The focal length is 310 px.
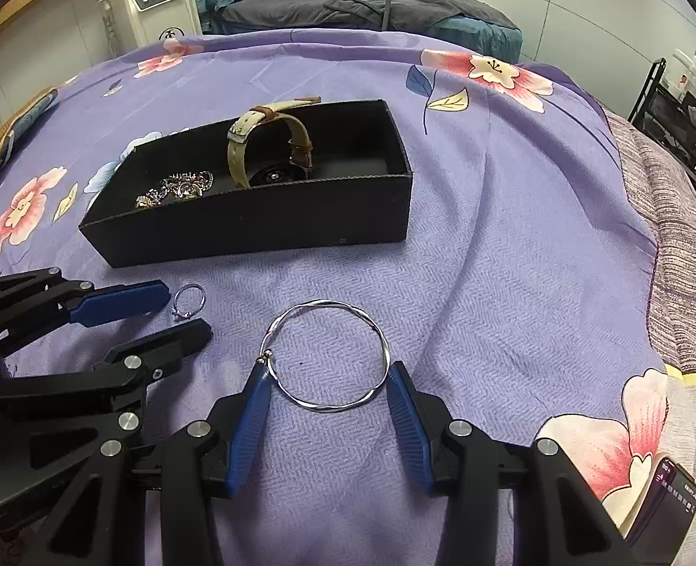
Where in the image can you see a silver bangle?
(328, 354)

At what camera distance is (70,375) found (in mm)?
69

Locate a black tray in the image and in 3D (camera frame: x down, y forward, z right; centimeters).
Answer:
(247, 227), at (-2.8, 14.7, -5.0)

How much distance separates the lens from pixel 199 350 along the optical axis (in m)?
0.131

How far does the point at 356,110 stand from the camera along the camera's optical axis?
183mm

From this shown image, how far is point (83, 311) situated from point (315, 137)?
17.9cm

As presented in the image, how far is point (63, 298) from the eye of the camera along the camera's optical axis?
10.0 centimetres

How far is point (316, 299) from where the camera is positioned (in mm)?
143

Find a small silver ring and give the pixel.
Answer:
(188, 302)

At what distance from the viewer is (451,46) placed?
328mm

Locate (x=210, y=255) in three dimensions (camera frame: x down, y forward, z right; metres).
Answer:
(-0.016, 0.162, -0.078)

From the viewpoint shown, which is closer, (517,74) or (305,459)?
(305,459)

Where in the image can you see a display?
(151, 4)

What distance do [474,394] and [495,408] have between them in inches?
0.43

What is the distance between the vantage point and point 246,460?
0.074 m

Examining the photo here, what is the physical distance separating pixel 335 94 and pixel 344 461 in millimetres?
312

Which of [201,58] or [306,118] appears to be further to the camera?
[201,58]

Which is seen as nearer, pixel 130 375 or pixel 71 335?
pixel 130 375

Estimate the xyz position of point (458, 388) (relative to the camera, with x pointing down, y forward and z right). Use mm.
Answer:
(41, 111, 44)

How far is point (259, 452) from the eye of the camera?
10.3 cm

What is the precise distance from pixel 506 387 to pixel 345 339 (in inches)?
2.83

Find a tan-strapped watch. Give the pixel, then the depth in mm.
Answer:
[272,140], 197 mm

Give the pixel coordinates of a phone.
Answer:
(664,508)
